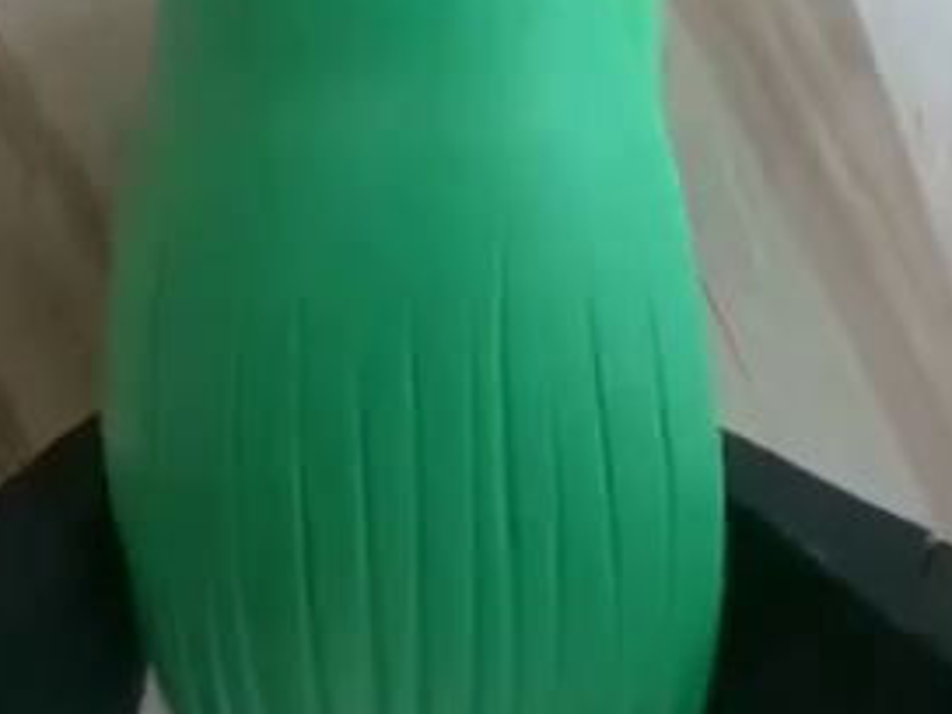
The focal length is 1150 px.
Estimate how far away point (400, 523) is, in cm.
7.1
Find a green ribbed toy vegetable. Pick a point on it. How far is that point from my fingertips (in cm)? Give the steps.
Where the fingertips would meet: pixel (422, 448), depth: about 10.9 cm
Green ribbed toy vegetable: pixel (414, 358), depth: about 7.0 cm
Ahead = object depth - fingertip depth = 7.0 - 10.9 = -3.9 cm
Right of the fingertips: about -0.4 cm
Down from the fingertips: about -1.2 cm
Total distance = sqrt(ahead^2 + right^2 + down^2) = sqrt((-3.9)^2 + (-0.4)^2 + (-1.2)^2) = 4.1 cm
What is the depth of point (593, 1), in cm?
7.5
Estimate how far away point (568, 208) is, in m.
0.072
